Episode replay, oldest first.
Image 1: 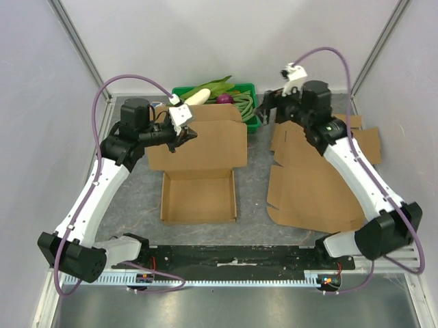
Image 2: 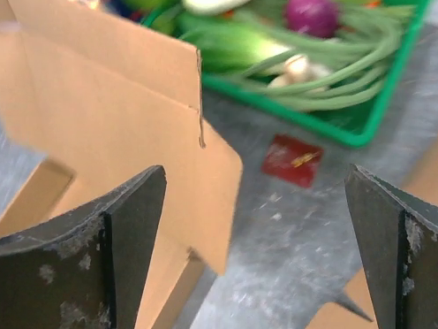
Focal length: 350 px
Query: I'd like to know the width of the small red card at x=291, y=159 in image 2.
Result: Approximately 0.070 meters.
